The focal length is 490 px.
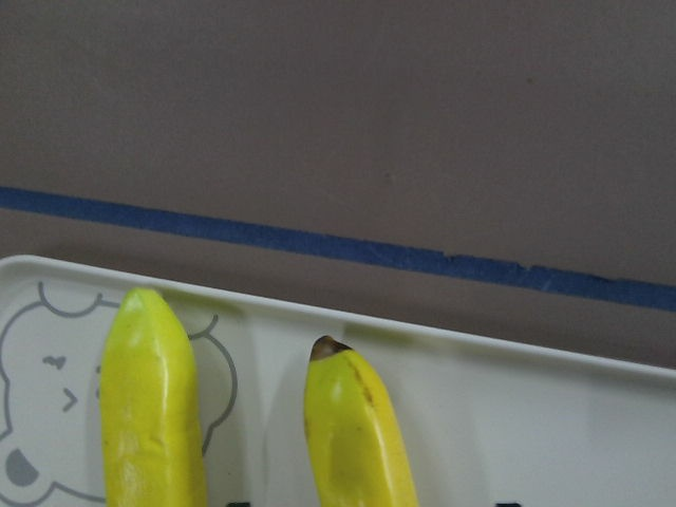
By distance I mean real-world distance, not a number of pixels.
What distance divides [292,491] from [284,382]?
0.149 ft

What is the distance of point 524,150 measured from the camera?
8.31 inches

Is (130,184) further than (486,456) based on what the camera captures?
Yes

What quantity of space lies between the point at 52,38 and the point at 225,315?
16.3 cm

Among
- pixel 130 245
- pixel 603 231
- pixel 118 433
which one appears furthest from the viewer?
pixel 130 245

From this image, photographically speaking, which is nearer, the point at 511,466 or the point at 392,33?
the point at 511,466

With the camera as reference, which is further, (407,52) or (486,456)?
(407,52)

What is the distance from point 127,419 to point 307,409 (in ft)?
0.224

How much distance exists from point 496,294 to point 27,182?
223 millimetres

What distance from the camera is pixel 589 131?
0.209 m

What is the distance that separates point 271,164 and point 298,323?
73mm

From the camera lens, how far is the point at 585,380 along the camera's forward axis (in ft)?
0.649

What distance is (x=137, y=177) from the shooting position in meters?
0.228

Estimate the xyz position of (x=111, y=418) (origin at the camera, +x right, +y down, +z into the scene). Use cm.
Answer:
(-8.6, 6.2, 18.6)

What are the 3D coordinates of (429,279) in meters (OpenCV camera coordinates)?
(0.039, 0.010, 0.210)

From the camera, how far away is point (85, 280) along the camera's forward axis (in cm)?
22.2

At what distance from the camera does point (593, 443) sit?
0.642 ft

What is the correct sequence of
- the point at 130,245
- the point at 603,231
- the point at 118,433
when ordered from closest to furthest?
the point at 118,433
the point at 603,231
the point at 130,245

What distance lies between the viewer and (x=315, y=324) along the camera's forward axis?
21.1 cm

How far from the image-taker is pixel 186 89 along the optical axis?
0.755ft

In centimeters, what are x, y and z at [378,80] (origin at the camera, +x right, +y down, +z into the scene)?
(1.8, -7.9, 22.1)

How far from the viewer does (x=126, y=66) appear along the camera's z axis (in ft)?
0.769

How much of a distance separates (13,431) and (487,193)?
23.7 centimetres
